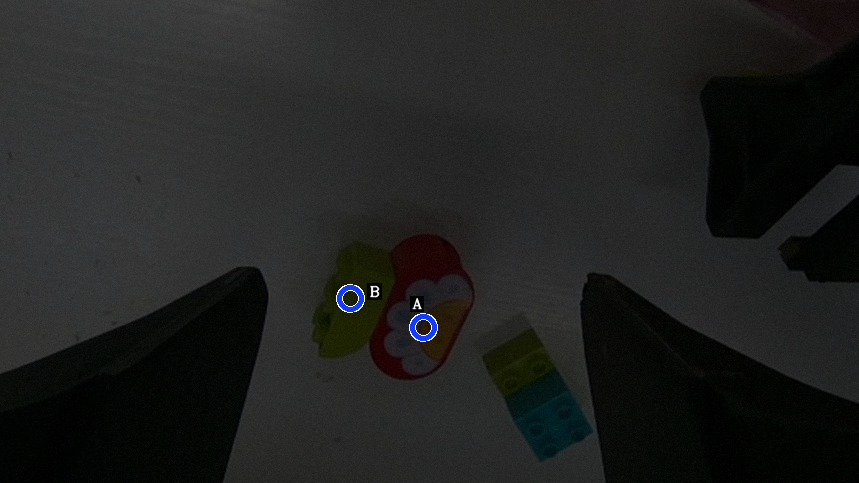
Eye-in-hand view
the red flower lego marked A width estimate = 3.7 centimeters
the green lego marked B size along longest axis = 5.3 centimeters
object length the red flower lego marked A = 6.7 centimeters
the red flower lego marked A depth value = 29.3 centimeters
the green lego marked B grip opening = 2.7 centimeters
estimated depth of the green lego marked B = 28.2 centimeters
